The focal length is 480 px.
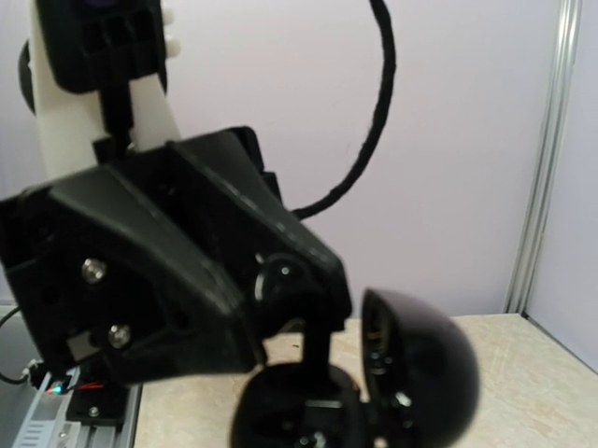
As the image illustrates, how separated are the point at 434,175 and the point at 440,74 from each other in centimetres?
18.1

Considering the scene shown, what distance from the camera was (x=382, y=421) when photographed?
0.280 ft

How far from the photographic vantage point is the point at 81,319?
145mm

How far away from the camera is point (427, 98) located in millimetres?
801

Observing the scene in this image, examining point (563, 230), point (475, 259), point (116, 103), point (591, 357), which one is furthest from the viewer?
point (475, 259)

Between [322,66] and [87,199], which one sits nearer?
[87,199]

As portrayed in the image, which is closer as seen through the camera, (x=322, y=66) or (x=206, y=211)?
(x=206, y=211)

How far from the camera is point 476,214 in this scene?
890 mm

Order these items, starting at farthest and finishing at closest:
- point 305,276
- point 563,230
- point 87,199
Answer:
point 563,230
point 87,199
point 305,276

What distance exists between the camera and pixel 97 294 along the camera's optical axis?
5.04 inches

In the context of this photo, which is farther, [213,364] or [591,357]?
[591,357]

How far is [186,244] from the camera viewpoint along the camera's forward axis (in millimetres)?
101

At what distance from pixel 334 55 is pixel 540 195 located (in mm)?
497

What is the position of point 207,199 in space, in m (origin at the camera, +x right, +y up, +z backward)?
(-0.024, 0.007, -0.133)

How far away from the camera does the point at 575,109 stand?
0.807 metres

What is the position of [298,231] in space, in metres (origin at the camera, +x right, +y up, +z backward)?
(0.001, -0.002, -0.106)

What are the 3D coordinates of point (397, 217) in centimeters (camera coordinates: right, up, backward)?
(18.8, 1.2, -85.6)

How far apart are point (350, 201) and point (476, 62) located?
13.36 inches

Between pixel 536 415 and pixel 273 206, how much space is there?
639mm

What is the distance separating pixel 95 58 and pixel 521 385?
729mm

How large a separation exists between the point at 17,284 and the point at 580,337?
2.982ft

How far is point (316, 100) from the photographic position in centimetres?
76.5

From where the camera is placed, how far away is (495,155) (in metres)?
0.861
